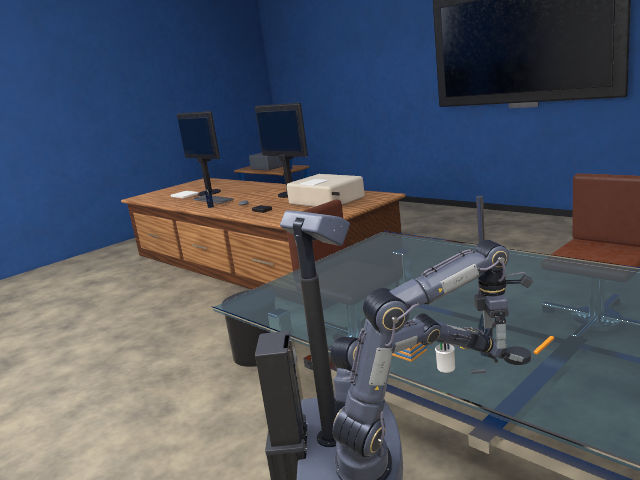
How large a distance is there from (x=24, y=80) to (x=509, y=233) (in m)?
6.13

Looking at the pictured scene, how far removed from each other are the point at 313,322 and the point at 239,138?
8.05 metres

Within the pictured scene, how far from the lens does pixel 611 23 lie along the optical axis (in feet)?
18.25

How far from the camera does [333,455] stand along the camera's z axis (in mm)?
1630

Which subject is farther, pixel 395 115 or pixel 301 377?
pixel 395 115

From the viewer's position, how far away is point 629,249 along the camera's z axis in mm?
3899

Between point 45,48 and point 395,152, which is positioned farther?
point 395,152

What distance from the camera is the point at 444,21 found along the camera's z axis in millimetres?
6836

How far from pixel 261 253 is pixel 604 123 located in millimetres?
3919

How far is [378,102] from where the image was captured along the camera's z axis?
26.378 ft

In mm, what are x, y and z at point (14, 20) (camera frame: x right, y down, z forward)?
(-3705, -2662, 6766)

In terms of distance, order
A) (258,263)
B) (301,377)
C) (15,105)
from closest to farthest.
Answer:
(301,377) → (258,263) → (15,105)

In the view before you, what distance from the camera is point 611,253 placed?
3.87m

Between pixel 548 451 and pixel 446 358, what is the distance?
585 mm

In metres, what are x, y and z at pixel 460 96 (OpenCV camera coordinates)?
(1.761, -1.798, 6.991)

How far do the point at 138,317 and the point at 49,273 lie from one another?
2.45m

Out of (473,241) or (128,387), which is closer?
(128,387)

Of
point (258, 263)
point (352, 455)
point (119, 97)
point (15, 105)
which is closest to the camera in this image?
point (352, 455)

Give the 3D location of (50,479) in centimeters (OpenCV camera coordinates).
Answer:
(-152.3, 135.4, 315.4)

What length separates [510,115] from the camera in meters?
6.69

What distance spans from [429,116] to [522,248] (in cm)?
256.3

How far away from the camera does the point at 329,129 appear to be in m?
8.89

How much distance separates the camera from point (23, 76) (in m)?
6.91
